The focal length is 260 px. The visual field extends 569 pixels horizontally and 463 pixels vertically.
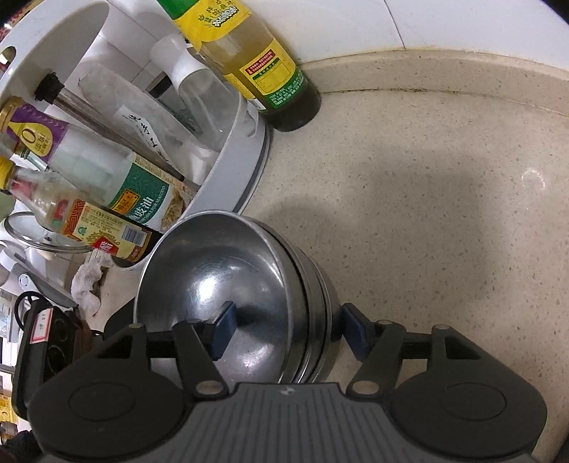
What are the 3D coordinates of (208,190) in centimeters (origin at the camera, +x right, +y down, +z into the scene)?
(-7.2, -5.3, 23.6)

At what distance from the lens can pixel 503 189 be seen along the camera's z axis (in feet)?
0.465

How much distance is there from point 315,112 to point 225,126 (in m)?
0.102

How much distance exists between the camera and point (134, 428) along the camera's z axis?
38 mm

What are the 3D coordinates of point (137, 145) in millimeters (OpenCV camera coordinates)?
(-175, -119, 259)

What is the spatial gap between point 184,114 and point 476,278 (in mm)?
344

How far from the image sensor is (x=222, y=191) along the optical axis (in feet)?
0.812

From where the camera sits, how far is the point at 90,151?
174 mm

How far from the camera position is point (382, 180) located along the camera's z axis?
0.664ft

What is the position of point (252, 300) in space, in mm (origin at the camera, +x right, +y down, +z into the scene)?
(-20, 30, 151)

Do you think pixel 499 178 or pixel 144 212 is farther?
pixel 144 212

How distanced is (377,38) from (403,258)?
0.694 feet

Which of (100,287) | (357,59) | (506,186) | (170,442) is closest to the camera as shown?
(170,442)

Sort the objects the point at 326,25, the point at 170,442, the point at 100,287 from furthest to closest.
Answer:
the point at 100,287 → the point at 326,25 → the point at 170,442

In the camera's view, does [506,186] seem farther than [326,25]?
No

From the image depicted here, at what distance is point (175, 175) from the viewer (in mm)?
273

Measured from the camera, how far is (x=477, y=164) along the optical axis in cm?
15.9

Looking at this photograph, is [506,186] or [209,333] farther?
[506,186]

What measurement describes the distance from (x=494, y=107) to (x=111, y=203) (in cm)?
36.7

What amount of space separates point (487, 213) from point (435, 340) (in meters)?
0.128

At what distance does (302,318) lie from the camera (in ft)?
0.335

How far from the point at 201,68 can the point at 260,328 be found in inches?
11.82

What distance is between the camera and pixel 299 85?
0.244m
